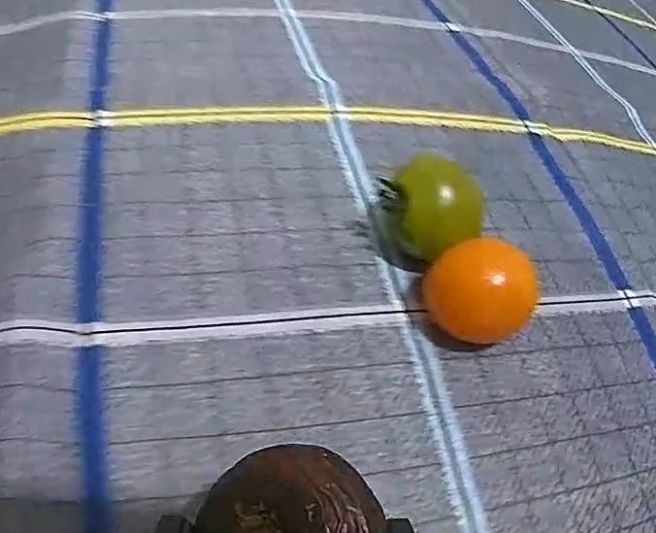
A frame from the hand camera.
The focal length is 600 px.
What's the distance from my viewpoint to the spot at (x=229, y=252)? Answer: 0.202 m.
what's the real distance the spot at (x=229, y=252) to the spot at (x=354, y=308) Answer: 0.046 m.
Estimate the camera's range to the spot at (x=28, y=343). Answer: 0.161 m.
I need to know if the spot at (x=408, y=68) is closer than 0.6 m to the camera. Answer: Yes.
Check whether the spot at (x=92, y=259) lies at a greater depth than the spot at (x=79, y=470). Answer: Yes.
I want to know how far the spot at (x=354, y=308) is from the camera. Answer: 0.196 m.
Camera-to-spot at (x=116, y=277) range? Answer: 0.186 m.
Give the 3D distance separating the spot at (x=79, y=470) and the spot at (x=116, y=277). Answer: 0.067 m.
